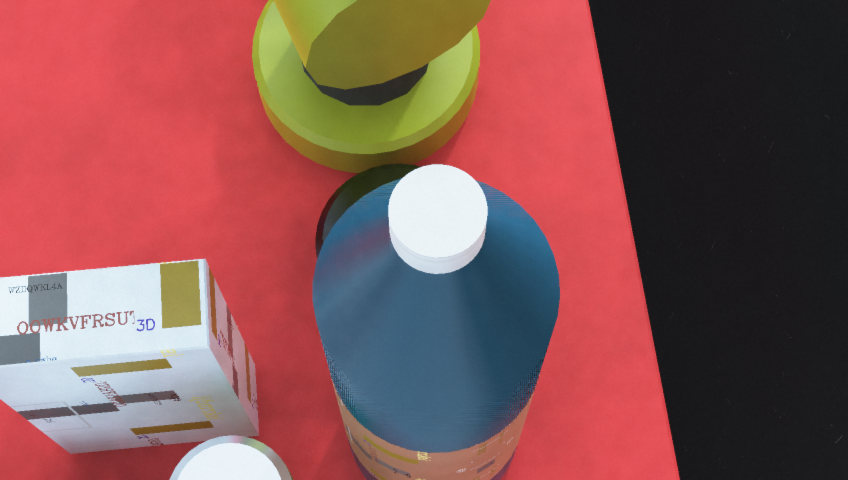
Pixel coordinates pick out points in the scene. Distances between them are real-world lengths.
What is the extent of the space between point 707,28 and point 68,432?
22.22 inches

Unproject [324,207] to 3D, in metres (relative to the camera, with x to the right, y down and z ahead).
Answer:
(-0.051, -0.017, 0.720)

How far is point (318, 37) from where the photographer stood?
1.988 ft

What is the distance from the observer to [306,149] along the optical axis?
0.75 metres

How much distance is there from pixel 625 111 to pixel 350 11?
0.78 metres

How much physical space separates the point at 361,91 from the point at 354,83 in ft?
0.19

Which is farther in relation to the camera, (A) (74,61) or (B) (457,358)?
(A) (74,61)

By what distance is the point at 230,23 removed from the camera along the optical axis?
2.594 ft

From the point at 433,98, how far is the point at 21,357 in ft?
0.91

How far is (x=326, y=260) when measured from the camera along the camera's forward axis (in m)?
0.49

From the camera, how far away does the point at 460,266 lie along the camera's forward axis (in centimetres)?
42.9

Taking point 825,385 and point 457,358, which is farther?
point 825,385

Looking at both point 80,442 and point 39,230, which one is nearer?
point 80,442

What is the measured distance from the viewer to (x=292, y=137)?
0.74 metres

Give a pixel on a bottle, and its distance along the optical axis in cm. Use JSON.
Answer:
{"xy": [435, 324], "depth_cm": 45.1}

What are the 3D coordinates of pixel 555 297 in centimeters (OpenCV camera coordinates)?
(4.6, 2.0, 48.9)

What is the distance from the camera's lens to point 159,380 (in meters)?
0.59

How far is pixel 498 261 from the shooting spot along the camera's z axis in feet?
1.48
